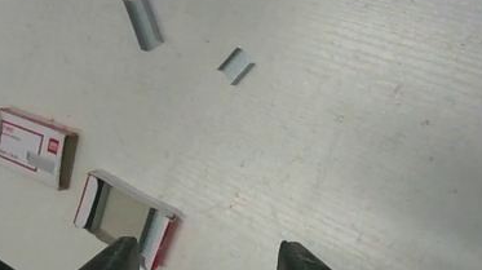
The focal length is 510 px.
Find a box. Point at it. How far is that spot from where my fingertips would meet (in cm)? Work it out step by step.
Where the fingertips would meet: at (207, 249), depth ≈ 14.9 cm
Box: at (36, 147), depth ≈ 34.8 cm
Forward = object depth − fingertip depth = 34.8 − 14.9 = 19.9 cm
Right of the fingertips ≈ -12.1 cm
Down from the fingertips ≈ -4.5 cm
Total distance = √(forward² + right² + down²) = √(19.9² + (-12.1)² + (-4.5)²) = 23.7 cm
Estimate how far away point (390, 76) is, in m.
0.257
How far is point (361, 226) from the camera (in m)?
0.272
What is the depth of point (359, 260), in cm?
27.3
